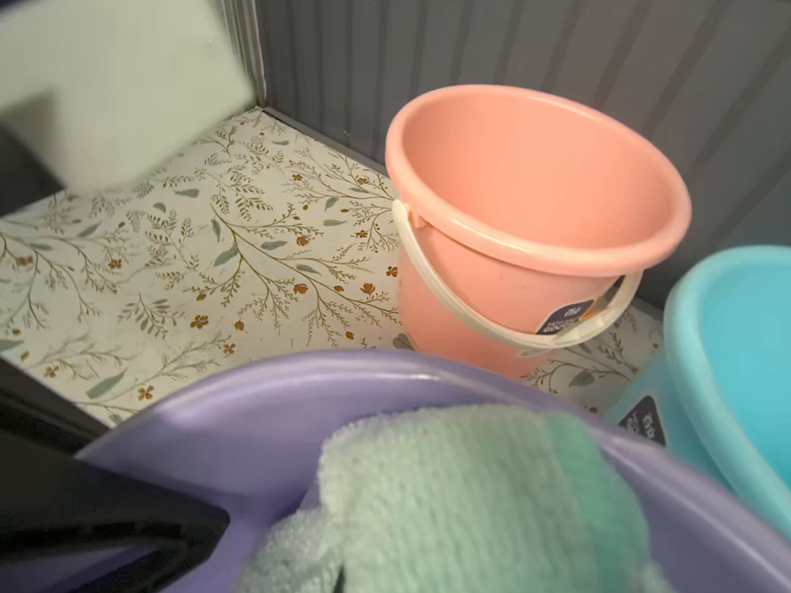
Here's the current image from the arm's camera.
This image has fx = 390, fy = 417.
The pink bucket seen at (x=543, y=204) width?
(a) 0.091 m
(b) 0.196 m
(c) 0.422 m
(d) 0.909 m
b
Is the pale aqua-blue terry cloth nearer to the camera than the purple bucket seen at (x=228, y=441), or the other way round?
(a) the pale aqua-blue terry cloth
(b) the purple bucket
a
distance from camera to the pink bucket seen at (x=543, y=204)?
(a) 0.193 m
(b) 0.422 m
b
